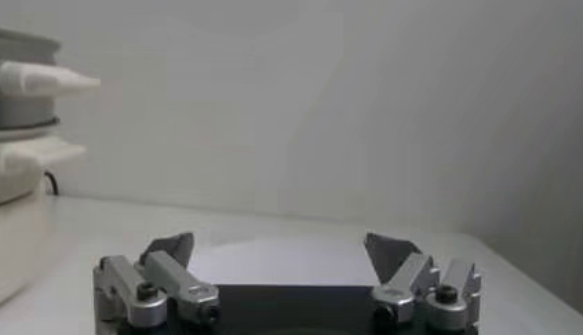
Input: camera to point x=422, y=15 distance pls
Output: 25.5 in
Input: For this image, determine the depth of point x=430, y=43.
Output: 25.8 in
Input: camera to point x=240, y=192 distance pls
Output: 27.4 in
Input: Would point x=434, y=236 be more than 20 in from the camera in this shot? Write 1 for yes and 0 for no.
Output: 1
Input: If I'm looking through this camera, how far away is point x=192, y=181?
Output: 27.2 in
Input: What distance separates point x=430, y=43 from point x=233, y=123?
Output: 12.2 in
